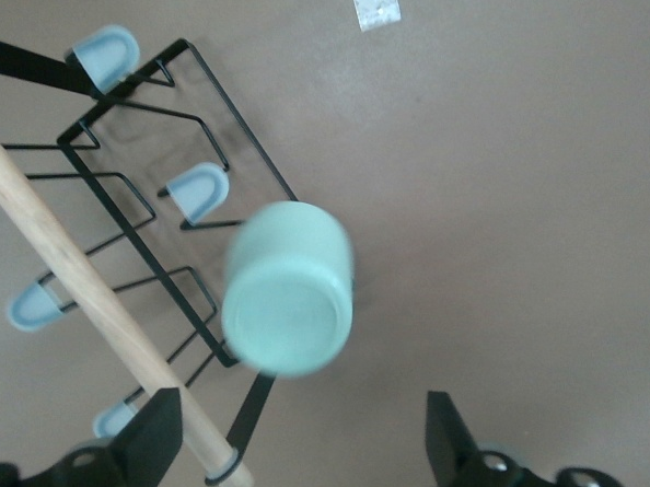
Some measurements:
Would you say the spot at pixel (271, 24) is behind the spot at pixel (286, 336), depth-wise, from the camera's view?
Yep
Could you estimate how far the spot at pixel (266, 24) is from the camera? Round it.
31 cm
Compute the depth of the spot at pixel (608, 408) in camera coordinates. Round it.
34 cm
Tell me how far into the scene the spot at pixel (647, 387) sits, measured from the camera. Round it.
34 cm
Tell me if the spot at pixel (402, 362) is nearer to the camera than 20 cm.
Nope
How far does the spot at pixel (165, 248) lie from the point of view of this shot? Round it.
36 cm
